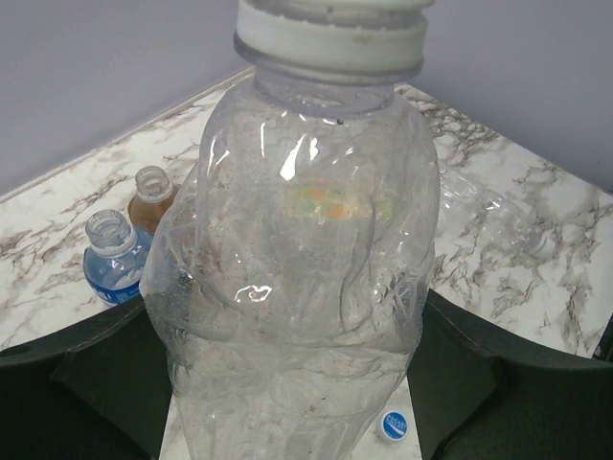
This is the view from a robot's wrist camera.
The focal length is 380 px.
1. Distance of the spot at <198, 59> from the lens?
around 65.3 cm
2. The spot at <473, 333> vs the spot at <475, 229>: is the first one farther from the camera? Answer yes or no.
no
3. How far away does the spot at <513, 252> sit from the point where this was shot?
around 52.8 cm
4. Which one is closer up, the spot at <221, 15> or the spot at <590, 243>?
the spot at <590, 243>
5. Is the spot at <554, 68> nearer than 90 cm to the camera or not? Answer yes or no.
yes
